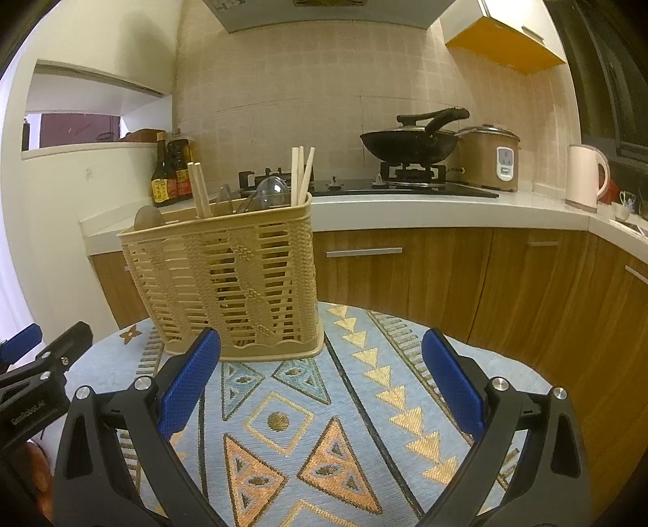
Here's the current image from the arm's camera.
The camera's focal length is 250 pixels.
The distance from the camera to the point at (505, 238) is 46.1cm.
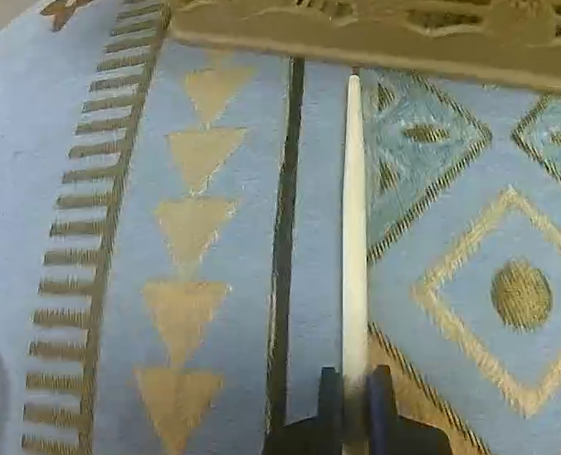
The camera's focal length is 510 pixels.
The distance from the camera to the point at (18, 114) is 21.2cm.
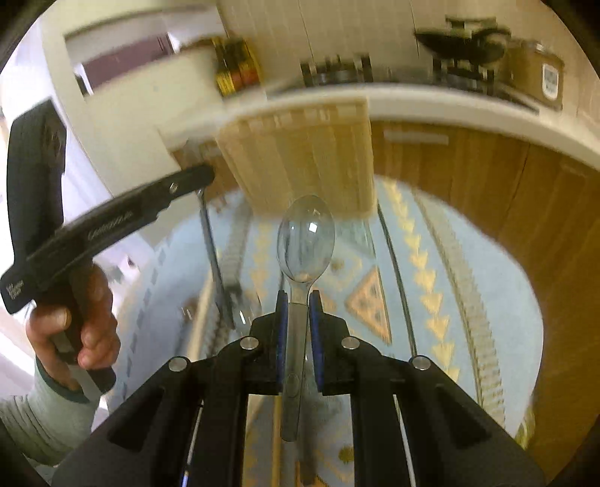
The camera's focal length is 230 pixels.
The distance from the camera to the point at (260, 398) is 18.8cm.
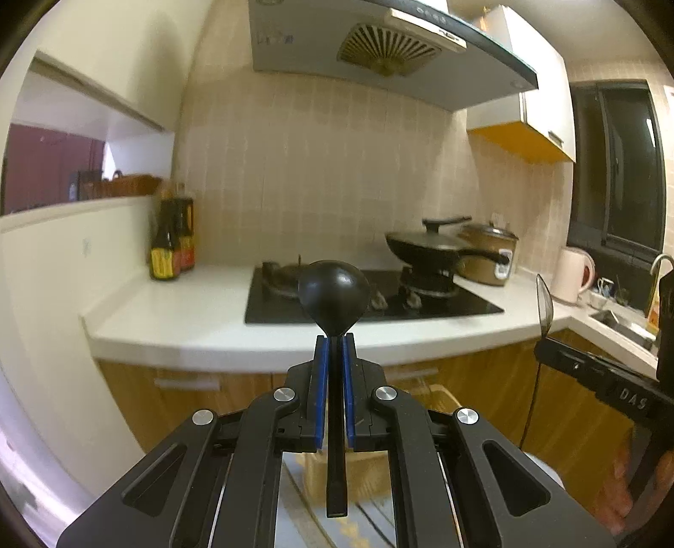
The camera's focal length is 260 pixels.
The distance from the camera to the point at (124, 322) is 41.7cm.
